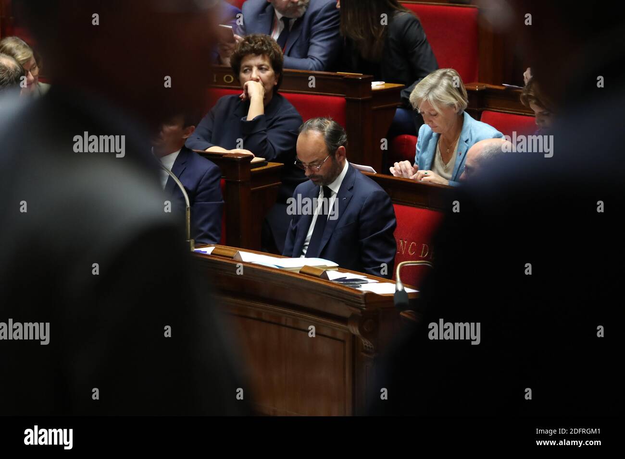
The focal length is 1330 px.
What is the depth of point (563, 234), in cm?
239.7
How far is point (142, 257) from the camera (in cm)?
227.4
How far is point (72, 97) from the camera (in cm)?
232.6
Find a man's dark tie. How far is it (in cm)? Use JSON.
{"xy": [318, 226], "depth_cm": 495.6}
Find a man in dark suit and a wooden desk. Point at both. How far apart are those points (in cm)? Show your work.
Man in dark suit: pixel (339, 207), depth: about 492.2 cm
Wooden desk: pixel (290, 344), depth: about 453.8 cm
Gap in the image plane: about 50.5 cm
Depth gap = 492.2 - 453.8 = 38.4 cm
Distance = sqrt(gap in the image plane^2 + depth gap^2) = sqrt(50.5^2 + 38.4^2) = 63.4 cm
